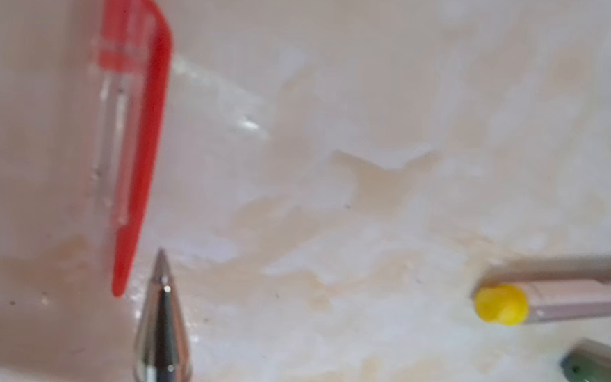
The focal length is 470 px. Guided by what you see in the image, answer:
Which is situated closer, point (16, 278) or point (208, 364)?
point (16, 278)

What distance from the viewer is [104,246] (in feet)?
0.28

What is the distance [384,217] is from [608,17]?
0.06 m

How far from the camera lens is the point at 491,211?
0.14 metres

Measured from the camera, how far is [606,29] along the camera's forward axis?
0.13 m

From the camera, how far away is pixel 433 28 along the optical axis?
0.352 feet

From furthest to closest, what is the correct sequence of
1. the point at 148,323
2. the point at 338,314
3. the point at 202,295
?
the point at 338,314 > the point at 202,295 > the point at 148,323

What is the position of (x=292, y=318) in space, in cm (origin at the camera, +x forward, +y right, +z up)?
(11.8, -0.4, -3.0)

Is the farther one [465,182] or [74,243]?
[465,182]

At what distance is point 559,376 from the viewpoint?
192 mm

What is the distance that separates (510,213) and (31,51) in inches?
4.78

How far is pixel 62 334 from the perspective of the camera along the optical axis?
86 mm

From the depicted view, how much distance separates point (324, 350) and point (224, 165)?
6.1cm

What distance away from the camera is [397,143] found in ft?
0.37

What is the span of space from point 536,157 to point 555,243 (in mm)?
31

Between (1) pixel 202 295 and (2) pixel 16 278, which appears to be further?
(1) pixel 202 295

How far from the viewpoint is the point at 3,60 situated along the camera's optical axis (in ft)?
0.21

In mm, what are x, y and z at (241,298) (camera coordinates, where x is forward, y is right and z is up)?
(107, -15, -23)

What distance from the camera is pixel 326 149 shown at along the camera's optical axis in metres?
0.10

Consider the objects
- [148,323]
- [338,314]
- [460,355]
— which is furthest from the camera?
[460,355]

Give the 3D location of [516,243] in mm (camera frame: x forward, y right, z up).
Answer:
(149, 53, -15)

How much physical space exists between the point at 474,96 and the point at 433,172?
0.054 feet
